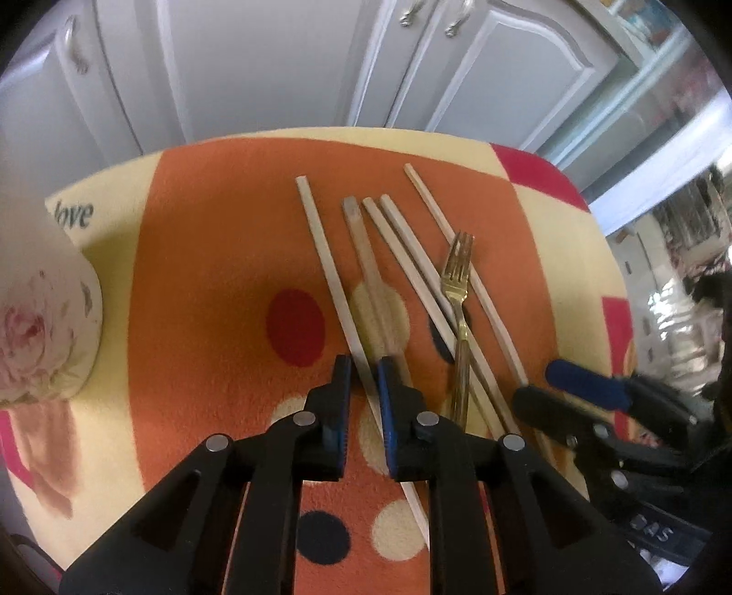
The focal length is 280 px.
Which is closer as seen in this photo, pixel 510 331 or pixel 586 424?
pixel 586 424

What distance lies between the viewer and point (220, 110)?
1.054 feet

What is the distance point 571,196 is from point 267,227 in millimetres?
288

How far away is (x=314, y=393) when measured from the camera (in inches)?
3.69

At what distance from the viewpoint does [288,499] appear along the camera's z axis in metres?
0.050

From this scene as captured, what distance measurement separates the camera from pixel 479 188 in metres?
0.182

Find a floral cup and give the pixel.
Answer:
(41, 330)

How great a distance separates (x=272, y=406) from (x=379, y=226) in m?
0.106

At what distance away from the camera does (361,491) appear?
111 millimetres

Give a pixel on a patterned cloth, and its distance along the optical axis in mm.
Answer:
(206, 275), 125 mm

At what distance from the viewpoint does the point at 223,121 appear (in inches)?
13.51

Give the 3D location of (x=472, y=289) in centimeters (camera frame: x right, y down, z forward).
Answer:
(6.4, -0.5, 15.5)

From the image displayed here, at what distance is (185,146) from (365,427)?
0.202 meters

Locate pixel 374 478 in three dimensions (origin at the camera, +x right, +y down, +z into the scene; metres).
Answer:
(0.006, 0.084, 0.114)

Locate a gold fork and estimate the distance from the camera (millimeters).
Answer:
[458,284], 145 millimeters

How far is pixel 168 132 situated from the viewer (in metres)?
0.315

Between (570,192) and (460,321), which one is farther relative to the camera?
(570,192)

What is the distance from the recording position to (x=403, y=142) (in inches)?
7.04

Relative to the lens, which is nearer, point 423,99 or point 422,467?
point 422,467
